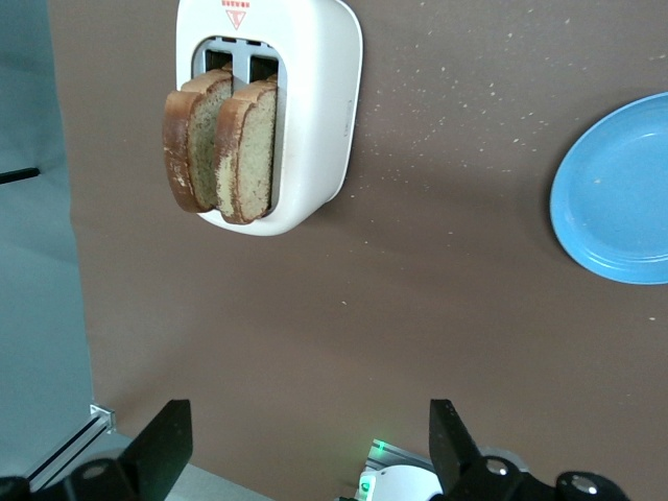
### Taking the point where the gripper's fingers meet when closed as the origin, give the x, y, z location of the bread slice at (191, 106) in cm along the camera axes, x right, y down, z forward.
(-9.4, -16.8, 12.4)

